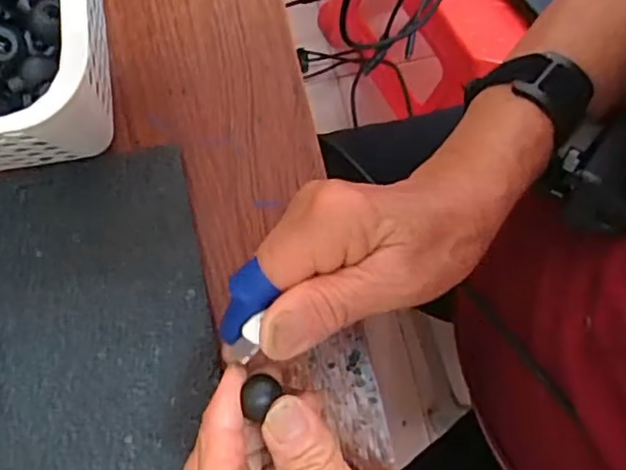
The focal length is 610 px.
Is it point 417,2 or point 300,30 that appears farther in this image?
point 300,30

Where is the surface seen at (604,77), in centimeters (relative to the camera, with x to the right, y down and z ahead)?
(15.1, -8.2, 32.6)

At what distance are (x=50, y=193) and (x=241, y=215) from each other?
10.6 centimetres

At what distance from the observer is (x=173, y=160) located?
0.326m

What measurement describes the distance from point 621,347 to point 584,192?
7.6 cm

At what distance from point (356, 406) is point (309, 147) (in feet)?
0.464

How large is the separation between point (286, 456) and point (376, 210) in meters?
0.100

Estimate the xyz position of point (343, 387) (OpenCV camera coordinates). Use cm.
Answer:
(1.5, 8.0, 32.7)

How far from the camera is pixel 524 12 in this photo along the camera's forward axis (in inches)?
24.57

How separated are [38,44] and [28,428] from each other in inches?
7.53

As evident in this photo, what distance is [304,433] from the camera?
0.232 metres

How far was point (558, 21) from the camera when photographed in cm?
33.8

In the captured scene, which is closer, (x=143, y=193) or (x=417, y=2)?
(x=143, y=193)

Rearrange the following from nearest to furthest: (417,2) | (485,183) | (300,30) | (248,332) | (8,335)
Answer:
(248,332) < (485,183) < (8,335) < (417,2) < (300,30)

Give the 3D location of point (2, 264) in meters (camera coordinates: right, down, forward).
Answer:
(-0.167, 0.016, 0.313)

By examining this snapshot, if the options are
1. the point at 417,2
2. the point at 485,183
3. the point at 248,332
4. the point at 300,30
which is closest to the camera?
the point at 248,332

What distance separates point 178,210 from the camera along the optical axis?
32.3cm

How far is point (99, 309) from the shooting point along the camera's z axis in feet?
1.024

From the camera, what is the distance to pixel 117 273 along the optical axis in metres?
0.315

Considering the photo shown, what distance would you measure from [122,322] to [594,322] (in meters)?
0.235

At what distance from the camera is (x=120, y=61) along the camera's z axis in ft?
1.117

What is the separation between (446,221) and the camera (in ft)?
0.828

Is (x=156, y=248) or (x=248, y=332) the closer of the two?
(x=248, y=332)
